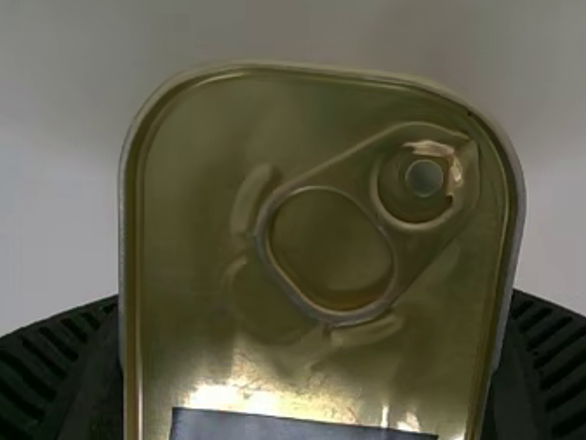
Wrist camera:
- What's the range from the camera to the surface at (541, 371)?
- 91 mm
- What's the range from the camera to the surface at (275, 155)?
- 94 mm
- What's the range from the camera to the surface at (501, 195)?
- 91 mm
- What's the range from the camera to the surface at (63, 202)?
- 187 mm
- What's the range from the camera to the surface at (505, 6)?
- 165 mm
